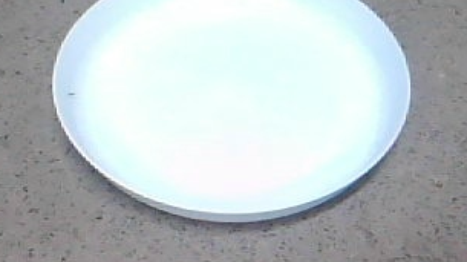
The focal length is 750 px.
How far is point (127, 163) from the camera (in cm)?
36.9
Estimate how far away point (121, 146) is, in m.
0.377
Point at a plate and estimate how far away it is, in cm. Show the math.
Position in the image: (231, 89)
Opposite edges: (54, 91), (409, 91)
Size in pixels = 409 - 54 = 355 px
True size: about 18.2 cm
Depth = focal length * true size / size in pixels = 750 * 18.2 / 355 = 38.5 cm
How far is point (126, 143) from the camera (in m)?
0.379
